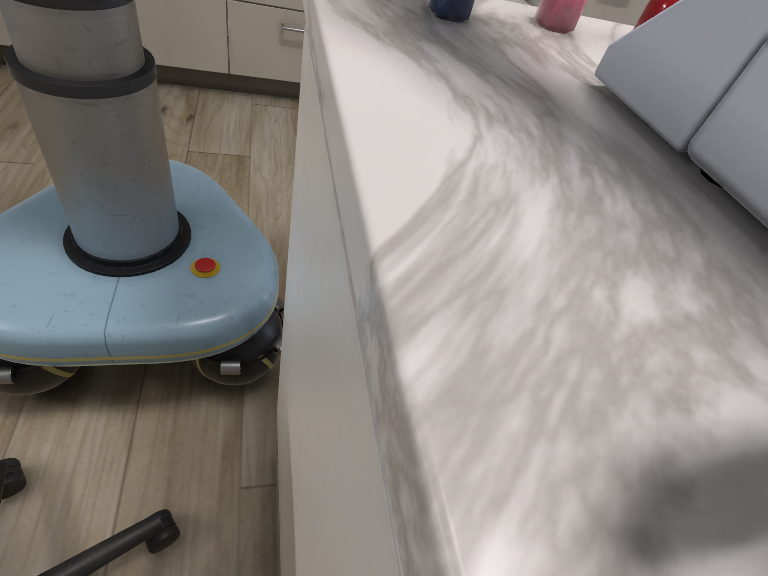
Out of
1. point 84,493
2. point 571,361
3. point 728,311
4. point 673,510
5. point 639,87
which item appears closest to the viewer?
point 673,510

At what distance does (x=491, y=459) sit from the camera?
10.2 cm

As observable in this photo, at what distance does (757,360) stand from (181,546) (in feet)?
2.70

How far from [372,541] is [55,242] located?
0.83 meters

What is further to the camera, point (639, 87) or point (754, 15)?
point (639, 87)

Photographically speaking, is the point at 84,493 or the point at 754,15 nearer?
the point at 754,15

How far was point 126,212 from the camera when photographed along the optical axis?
2.202 feet

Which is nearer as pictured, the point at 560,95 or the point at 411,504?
the point at 411,504

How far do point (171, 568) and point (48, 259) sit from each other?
1.714ft

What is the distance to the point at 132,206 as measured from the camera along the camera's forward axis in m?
0.67

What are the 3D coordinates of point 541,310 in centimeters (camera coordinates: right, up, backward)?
(4.8, -0.7, -13.9)

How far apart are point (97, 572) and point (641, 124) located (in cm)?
88.0

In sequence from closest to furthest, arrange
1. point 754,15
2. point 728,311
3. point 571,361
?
point 571,361, point 728,311, point 754,15

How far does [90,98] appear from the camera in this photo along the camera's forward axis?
542 mm

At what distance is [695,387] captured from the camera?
0.426ft

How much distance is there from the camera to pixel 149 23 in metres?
1.48

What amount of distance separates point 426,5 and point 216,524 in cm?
79.3

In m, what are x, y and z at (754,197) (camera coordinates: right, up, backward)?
(0.158, 0.039, -0.194)

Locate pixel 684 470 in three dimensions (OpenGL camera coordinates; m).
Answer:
(0.073, -0.044, -0.110)

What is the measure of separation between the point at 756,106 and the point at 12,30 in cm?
68.3

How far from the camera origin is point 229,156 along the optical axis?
57.48 inches

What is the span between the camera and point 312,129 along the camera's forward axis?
301mm

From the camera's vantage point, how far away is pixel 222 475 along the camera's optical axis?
2.637 feet
